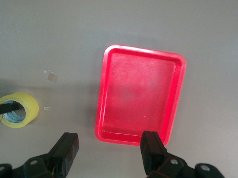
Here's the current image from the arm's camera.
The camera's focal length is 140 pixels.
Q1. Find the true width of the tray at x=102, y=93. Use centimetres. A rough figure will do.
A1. 27 cm

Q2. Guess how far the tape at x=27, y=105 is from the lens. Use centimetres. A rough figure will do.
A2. 45 cm

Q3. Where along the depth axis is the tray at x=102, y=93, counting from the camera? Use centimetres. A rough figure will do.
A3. 47 cm

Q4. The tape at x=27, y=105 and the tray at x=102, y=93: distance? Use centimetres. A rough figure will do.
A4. 24 cm

